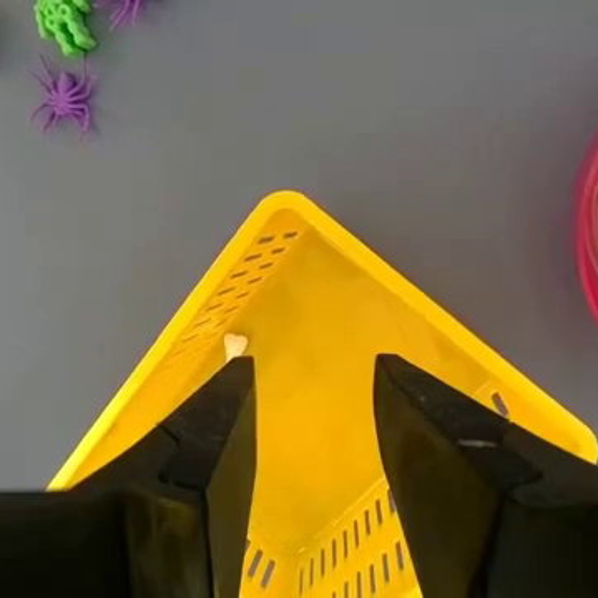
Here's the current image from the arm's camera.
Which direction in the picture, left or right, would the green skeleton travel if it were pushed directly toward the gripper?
right
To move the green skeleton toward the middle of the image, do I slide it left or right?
right
